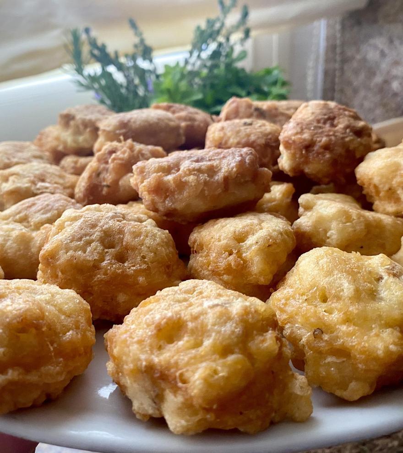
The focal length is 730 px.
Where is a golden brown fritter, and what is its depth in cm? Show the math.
Pixel: (205, 362)
Edge pixels: (106, 333), (310, 391)
Size in the image = √((310 − 106)² + (391 − 333)²) = 212 px
Actual size ≈ 5.3 cm
Distance = focal length × actual size ÷ size in the image = 730 × 5.3 ÷ 212 = 18.2 cm
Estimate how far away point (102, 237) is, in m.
0.226
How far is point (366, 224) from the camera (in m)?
0.238
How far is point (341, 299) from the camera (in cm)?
20.1
